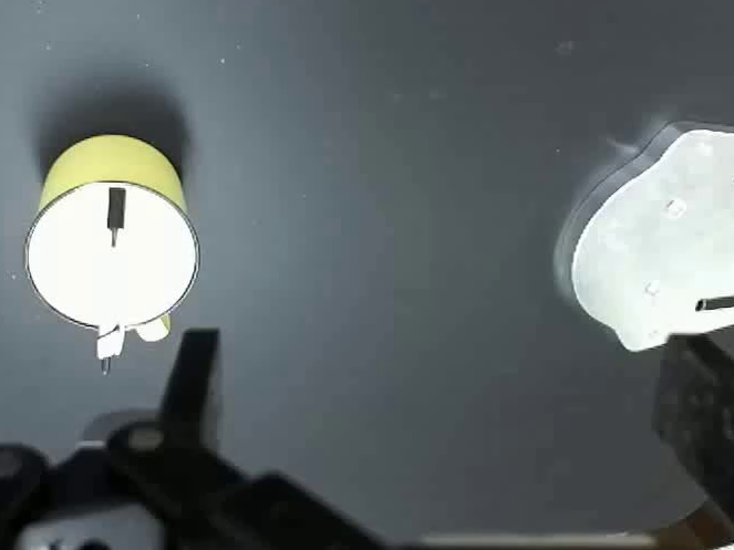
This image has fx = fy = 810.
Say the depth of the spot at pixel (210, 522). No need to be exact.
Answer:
4 in
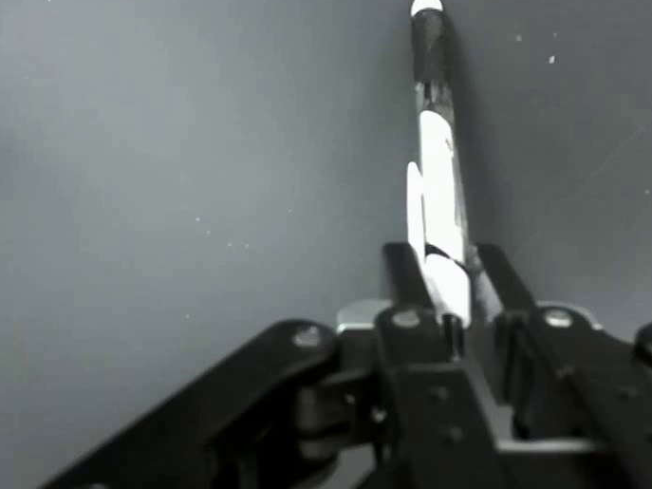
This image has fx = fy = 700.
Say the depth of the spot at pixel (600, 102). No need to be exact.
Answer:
9 in
